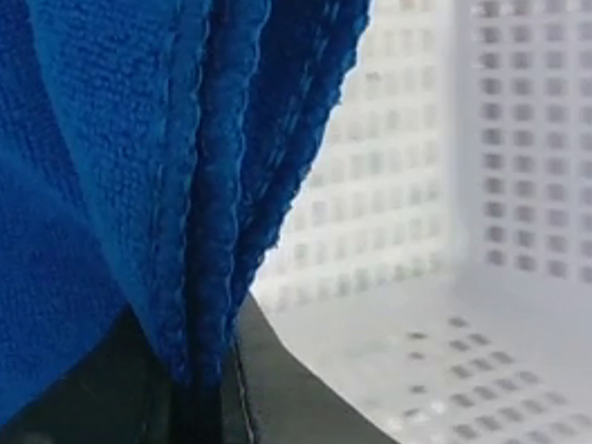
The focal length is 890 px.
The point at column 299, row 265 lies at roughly 36.1 centimeters from the camera.
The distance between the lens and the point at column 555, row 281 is 37.0 centimeters.
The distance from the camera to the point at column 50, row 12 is 11.1 centimeters.
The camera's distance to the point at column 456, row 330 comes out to 38.6 centimeters.
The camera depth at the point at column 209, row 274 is 10.6 centimeters.
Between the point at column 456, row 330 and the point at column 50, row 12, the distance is 30.1 centimeters.
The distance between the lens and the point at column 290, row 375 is 9.8 centimeters.
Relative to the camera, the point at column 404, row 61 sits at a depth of 36.8 centimeters.
